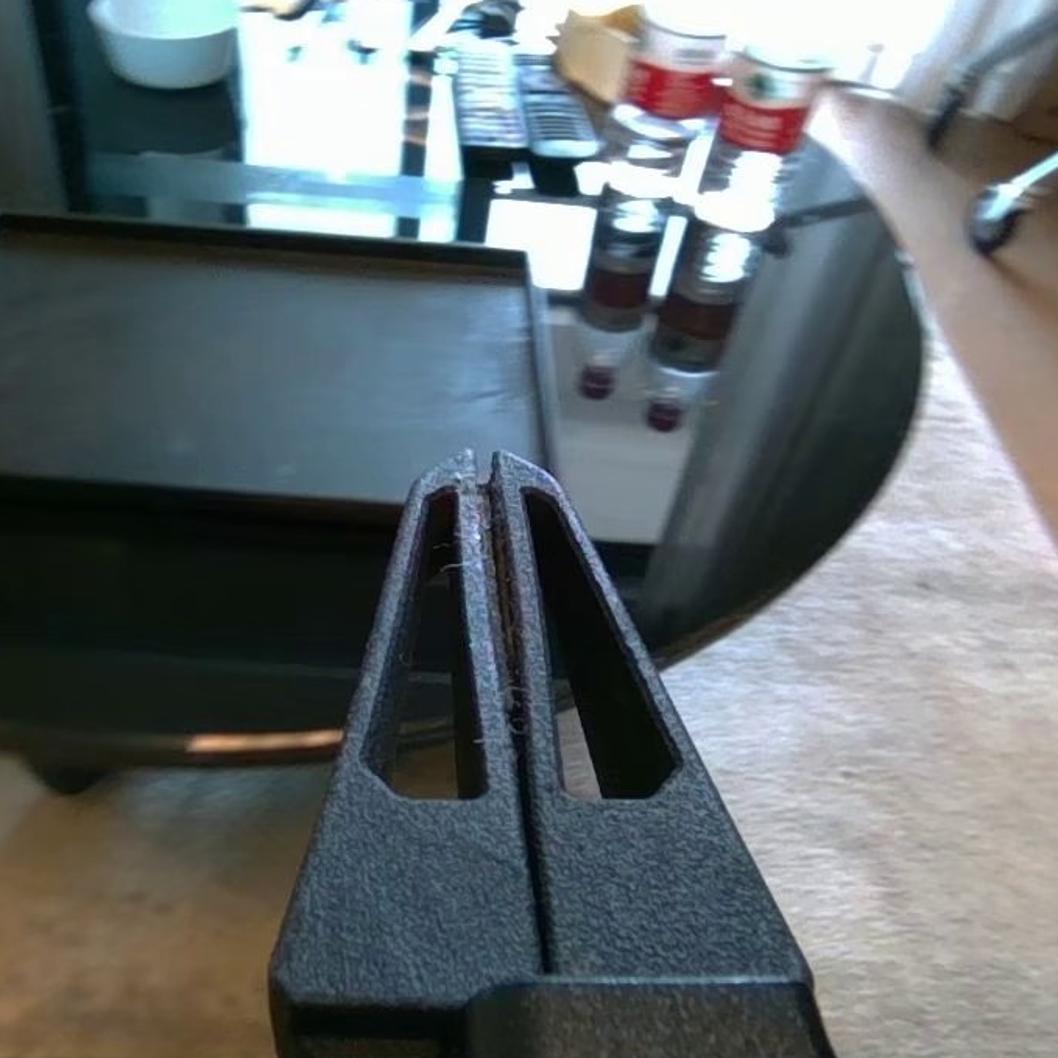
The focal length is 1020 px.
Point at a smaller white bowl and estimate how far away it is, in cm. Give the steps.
Location: (164, 22)
Endpoints: (98, 35), (234, 35)
Size in the image = 234 − 98 = 136 px
Real size ≈ 11.7 cm
Distance from the camera = focal length × real size ÷ size in the image = 1020 × 11.7 ÷ 136 = 87.8 cm
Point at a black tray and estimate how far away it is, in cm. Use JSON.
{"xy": [150, 360], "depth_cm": 59.0}
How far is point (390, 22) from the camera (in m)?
0.974
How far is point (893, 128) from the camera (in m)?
1.918
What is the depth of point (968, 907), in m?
0.873
